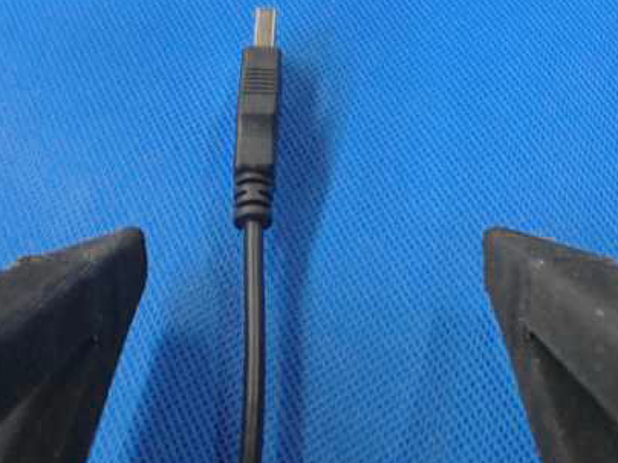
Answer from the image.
**Question:** How far is pixel (68, 148) from where the picture was taken? Reply in plain English.
**Answer:** Approximately 197 millimeters.

**Question:** At which pixel can you see the plug, and how far away, in mm?
**Answer:** (256, 112), 171 millimeters

**Question:** Let me know whether pixel (228, 330) is farther from the camera than 300 millimeters. Yes or no?
**Answer:** No

